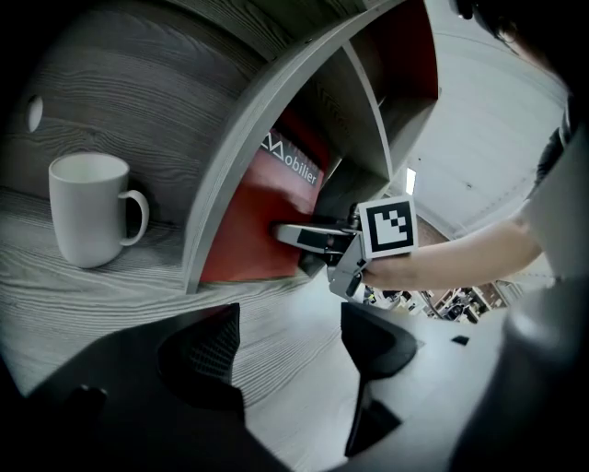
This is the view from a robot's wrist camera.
As far as I can tell, the book at column 249, row 230 is 7 inches from the camera.
From the lens, the surface at column 310, row 357 is about 6 inches away.
Of the two, the upright divider at column 272, row 117 and the surface at column 338, row 113, the farther is the surface at column 338, row 113.
Of the surface at column 192, row 198 and the surface at column 259, row 110, the one nearer the lens is the surface at column 259, row 110.
